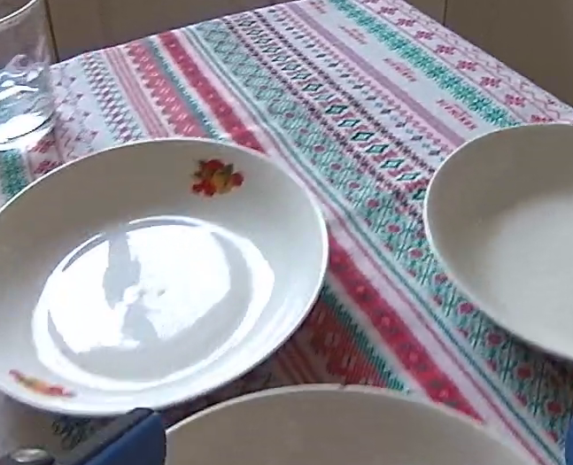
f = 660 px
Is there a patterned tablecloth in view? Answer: Yes
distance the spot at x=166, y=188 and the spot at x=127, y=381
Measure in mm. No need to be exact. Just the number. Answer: 122
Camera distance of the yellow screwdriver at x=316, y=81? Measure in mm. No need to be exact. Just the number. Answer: Not visible
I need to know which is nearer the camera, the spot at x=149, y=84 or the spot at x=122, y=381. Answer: spot at x=122, y=381
